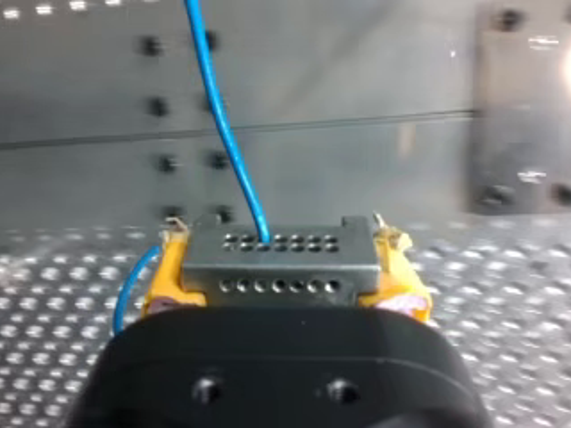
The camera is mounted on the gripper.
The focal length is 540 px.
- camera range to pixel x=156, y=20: 29.2 cm
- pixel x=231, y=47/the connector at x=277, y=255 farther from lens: pixel x=231, y=47
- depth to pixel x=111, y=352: 8.2 cm
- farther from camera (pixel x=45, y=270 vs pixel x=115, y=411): pixel x=45, y=270
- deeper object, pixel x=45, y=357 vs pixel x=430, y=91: pixel x=45, y=357
